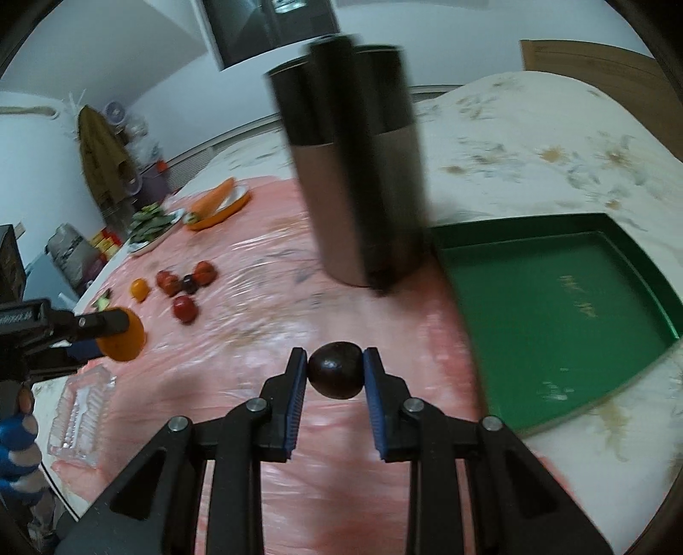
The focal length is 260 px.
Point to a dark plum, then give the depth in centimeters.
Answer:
(335, 369), 11.1 centimeters

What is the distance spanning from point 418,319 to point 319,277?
0.133 meters

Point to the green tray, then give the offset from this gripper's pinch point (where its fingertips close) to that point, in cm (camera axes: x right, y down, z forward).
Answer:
(555, 316), offset (20.1, -0.9, 4.7)

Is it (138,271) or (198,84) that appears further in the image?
(198,84)

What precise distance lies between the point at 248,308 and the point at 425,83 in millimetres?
2004

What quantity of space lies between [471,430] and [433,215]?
1.037 ft

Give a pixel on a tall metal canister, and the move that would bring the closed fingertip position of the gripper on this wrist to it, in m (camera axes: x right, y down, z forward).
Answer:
[363, 179], offset (0.021, -0.118, 0.060)

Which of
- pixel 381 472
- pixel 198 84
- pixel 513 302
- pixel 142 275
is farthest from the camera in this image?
pixel 198 84

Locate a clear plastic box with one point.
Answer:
(81, 420)

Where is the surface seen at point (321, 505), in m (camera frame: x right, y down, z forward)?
(-0.008, 0.128, 0.113)

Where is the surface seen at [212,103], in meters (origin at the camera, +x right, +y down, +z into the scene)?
(-0.953, -1.427, 1.514)

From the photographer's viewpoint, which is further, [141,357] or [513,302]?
[141,357]

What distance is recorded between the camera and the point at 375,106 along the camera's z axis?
0.525 ft

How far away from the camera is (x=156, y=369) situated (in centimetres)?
23.5

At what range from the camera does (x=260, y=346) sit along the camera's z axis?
233 millimetres

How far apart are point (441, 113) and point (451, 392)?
98.8 cm

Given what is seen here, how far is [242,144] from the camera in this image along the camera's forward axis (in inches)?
47.34

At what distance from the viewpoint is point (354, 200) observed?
205mm

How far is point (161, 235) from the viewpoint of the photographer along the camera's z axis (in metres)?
0.504

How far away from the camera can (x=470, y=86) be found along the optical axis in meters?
0.768

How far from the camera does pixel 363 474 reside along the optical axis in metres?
0.125
